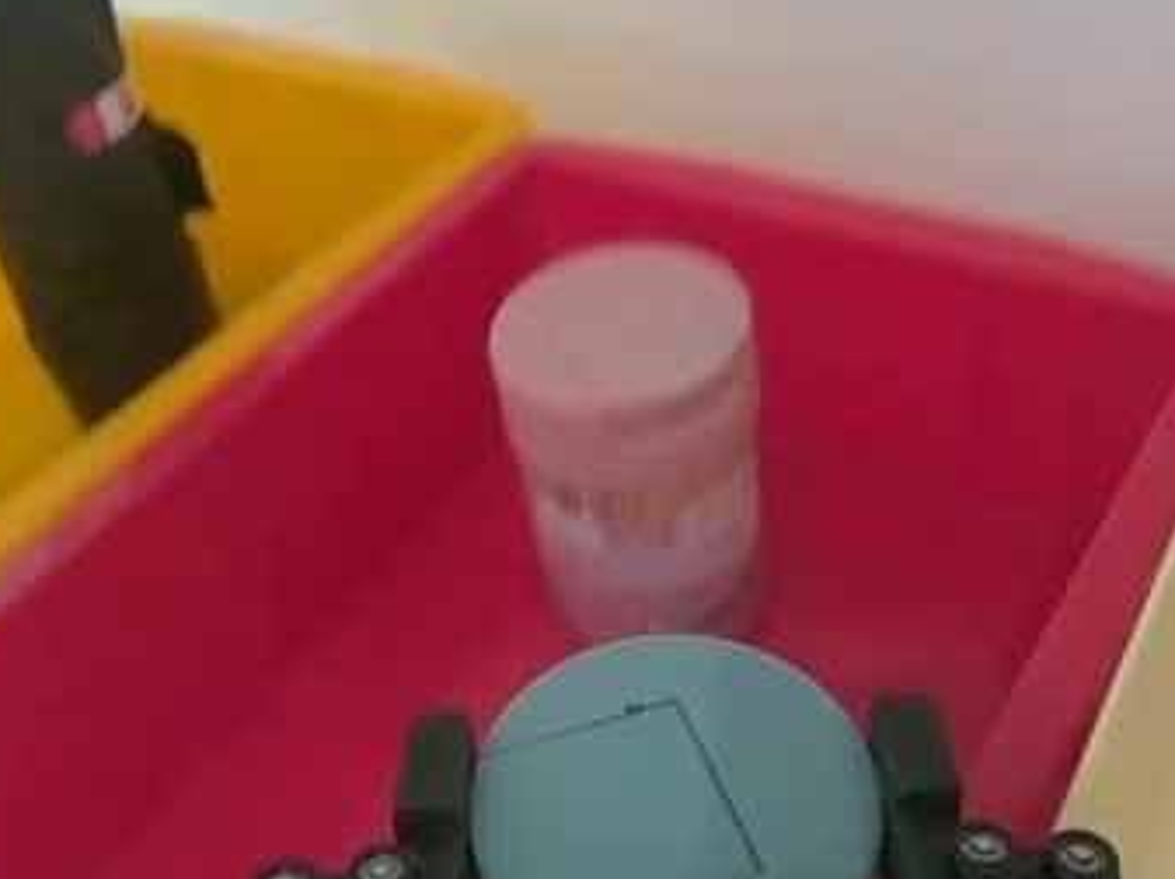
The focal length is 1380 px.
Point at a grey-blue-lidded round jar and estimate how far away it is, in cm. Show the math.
Pixel: (678, 828)
Endpoints: (476, 845), (880, 826)
Apparent size = √((880 - 476)² + (845 - 826)²) = 404 px
Actual size ≈ 4.7 cm
Distance = focal length · actual size / apparent size = 1380 · 4.7 / 404 = 16.1 cm
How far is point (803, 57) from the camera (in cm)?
37.0
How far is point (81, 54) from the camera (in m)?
0.31
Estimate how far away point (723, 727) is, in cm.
16.7
